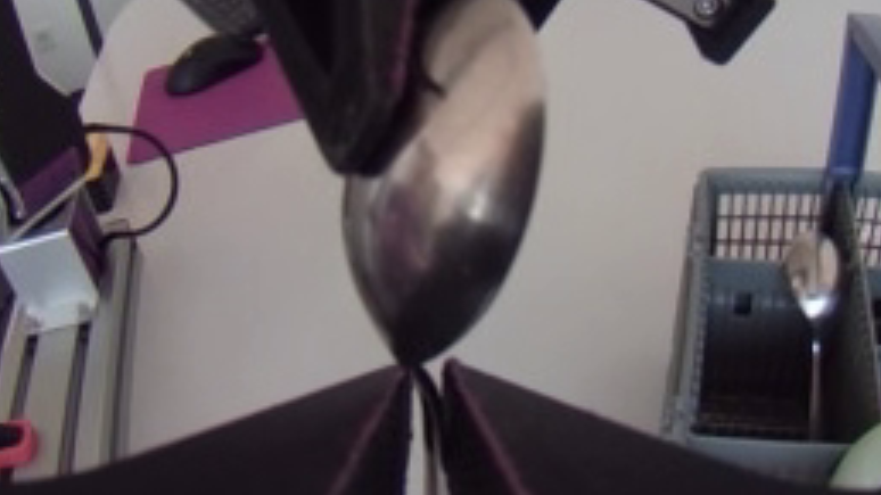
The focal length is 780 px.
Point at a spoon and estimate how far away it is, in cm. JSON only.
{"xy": [442, 216], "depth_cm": 7.3}
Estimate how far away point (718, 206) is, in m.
0.369
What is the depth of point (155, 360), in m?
0.485
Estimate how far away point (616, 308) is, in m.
0.466
